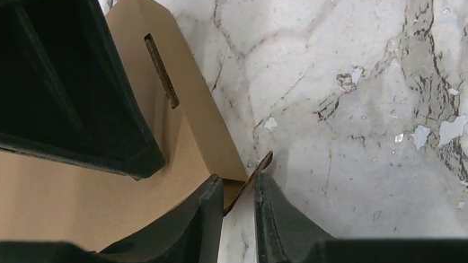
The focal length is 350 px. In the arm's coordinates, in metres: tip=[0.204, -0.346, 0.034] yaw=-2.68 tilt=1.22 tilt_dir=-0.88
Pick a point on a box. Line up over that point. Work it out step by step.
Box: at (23, 197)
Spot straight below the gripper: (265, 187)
Gap right in the picture ≈ -0.149 m
Gap up in the picture ≈ 0.001 m
Picture right, in the arm's axes = (cos(yaw), sin(yaw)) = (cos(-2.68), sin(-2.68)) = (-0.895, -0.445)
Picture up, in the arm's axes = (-sin(yaw), cos(yaw)) = (0.445, -0.895)
Move = gap right · picture right + gap up · picture up = -0.149 · (-0.895, -0.445) + 0.001 · (0.445, -0.895) = (0.134, 0.065) m
New position = tip + move = (0.204, -0.346) + (0.134, 0.065) = (0.338, -0.281) m
Distance to move = √(0.134² + 0.065²) = 0.149 m
Lined up already (within 0.02 m)? 0.149 ≥ 0.02, so no
